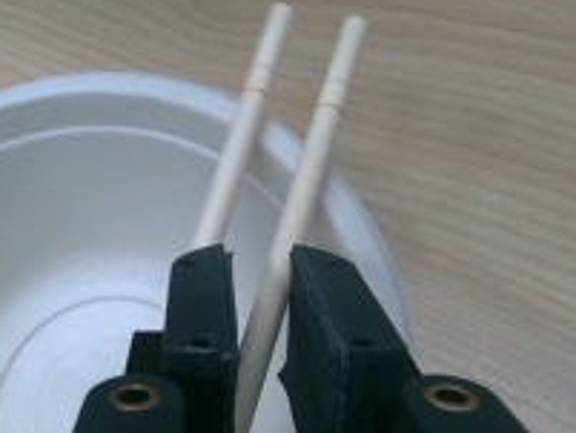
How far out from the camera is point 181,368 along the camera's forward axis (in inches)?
2.90

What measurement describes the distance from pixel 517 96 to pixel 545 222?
41 mm

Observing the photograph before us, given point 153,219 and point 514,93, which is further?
point 514,93

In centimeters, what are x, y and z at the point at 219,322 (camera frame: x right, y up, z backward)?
(-0.9, -1.4, -8.1)

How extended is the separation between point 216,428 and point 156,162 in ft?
0.318

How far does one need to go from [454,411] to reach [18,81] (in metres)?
0.196

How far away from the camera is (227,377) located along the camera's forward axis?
7.4cm

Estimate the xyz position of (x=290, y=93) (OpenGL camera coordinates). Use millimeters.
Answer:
(0, 38, -196)

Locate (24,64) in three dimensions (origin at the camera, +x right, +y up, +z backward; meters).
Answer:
(-0.095, 0.055, -0.218)

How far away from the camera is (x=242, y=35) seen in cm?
21.1

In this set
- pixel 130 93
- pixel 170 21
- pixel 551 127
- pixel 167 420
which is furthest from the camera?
pixel 170 21

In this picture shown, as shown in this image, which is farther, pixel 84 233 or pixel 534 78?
pixel 534 78

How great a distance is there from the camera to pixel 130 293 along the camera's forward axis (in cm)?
16.4

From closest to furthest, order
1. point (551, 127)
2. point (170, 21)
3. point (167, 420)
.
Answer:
1. point (167, 420)
2. point (551, 127)
3. point (170, 21)

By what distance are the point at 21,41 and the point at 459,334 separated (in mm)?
182

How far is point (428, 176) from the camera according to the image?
0.175 m

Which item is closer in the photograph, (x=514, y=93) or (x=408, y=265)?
(x=408, y=265)

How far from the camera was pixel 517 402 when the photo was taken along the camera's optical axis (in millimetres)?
143

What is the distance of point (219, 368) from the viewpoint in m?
0.074

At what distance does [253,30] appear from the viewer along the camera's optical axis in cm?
21.2

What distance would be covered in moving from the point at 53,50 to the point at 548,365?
7.32 inches

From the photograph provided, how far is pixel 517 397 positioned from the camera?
143 millimetres

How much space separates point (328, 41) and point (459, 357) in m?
0.108
